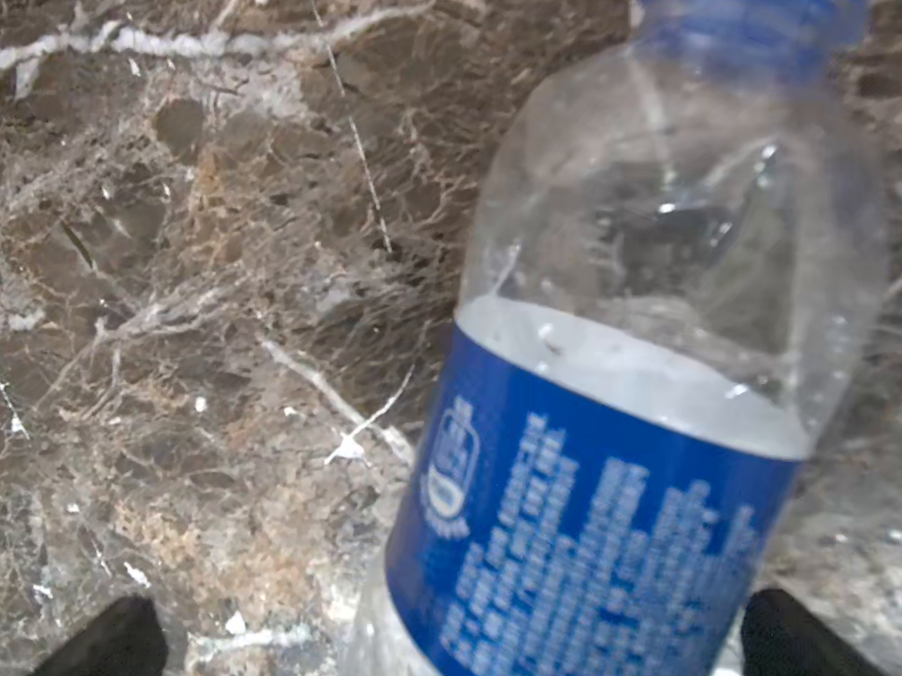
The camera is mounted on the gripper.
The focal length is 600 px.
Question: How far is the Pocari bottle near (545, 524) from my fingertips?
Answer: Roughly 3.1 cm.

